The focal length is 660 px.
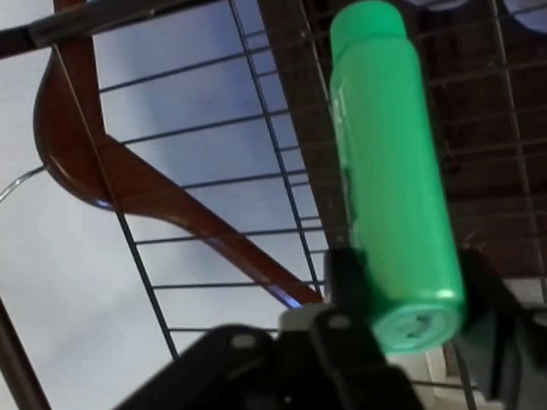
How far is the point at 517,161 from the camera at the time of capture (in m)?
0.594

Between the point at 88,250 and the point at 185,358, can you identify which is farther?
the point at 88,250

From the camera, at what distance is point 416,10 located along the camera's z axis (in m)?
0.550

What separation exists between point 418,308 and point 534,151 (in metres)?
0.490

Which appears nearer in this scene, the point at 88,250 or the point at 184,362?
the point at 184,362

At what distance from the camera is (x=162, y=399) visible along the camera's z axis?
0.338ft

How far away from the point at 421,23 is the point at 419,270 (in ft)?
1.540

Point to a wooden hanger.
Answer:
(68, 129)

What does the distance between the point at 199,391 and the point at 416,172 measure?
0.264 ft

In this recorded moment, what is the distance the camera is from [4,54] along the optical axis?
35.2 centimetres

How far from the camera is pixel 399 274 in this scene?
0.476ft

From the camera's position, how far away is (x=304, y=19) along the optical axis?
612mm

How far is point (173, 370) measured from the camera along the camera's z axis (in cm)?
11.1

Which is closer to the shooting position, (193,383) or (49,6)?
(193,383)

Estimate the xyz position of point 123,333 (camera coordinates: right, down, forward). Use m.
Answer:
(-0.181, 0.155, 0.798)

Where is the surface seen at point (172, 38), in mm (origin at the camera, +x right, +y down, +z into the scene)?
(-129, -214, 853)

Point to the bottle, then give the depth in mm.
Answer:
(396, 163), 160 mm

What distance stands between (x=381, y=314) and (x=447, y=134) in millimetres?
507

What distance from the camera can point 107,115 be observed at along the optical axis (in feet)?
2.617
